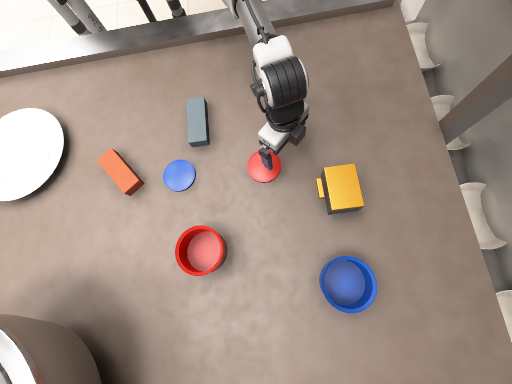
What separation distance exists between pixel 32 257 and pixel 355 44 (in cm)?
102.9

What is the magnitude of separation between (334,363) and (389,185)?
1.334 ft

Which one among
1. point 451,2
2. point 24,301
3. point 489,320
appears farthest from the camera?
point 451,2

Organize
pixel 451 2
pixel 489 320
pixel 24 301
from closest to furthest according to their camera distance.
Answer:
pixel 489 320, pixel 24 301, pixel 451 2

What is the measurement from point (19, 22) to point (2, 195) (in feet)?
8.334

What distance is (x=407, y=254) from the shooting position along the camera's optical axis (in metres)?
0.579

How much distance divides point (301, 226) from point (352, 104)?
34.8cm

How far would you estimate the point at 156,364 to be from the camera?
0.577 m

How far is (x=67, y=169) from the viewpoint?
2.397ft

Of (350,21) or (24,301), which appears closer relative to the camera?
(24,301)

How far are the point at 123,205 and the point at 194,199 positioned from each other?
7.47 inches

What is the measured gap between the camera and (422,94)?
0.672 meters

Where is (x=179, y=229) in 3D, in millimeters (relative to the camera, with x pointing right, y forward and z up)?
(-189, 651, -93)

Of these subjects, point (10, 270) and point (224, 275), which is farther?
point (10, 270)

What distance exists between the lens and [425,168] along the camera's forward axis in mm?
623

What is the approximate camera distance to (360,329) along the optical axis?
1.808ft

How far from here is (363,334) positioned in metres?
0.548

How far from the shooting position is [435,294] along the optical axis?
21.76 inches

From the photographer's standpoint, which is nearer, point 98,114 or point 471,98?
point 471,98

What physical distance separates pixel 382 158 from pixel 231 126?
39.1 centimetres

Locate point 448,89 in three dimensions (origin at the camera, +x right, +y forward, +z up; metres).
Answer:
(0.595, 0.814, 0.317)

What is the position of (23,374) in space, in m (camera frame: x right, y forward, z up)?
(-0.340, 0.385, -0.267)

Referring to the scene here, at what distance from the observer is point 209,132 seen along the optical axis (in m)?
0.712
